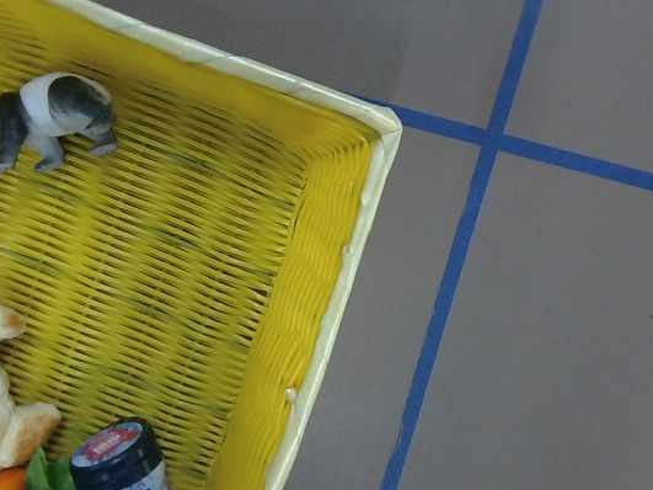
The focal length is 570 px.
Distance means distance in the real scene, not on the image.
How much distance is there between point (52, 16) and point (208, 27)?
84mm

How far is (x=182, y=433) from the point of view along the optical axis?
0.348 metres

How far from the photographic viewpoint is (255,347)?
336 millimetres

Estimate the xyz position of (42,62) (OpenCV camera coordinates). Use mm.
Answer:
(-163, -105, 323)

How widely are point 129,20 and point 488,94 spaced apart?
0.200 metres

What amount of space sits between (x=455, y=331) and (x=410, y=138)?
120 millimetres

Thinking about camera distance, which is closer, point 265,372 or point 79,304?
point 265,372

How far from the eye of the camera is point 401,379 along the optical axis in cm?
35.1

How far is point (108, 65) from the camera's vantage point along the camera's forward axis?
1.030 feet

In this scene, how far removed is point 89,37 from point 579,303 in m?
0.314

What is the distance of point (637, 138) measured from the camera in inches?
13.17

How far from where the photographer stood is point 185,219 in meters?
0.335

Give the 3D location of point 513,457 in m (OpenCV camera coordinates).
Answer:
(0.117, 0.133, 0.357)

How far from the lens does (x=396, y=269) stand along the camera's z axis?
0.343 metres

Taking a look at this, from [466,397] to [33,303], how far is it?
0.883 ft

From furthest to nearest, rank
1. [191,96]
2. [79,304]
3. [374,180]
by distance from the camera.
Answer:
[79,304] → [191,96] → [374,180]

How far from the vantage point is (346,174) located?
0.929 feet

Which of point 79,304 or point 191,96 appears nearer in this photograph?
point 191,96

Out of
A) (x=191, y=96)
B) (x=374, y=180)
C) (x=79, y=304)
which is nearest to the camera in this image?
(x=374, y=180)

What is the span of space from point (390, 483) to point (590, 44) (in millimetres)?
291

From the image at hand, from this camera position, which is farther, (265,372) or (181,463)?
(181,463)

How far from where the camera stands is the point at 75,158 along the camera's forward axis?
0.329m

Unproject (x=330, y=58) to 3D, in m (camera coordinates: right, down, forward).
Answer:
(0.002, -0.109, 0.329)
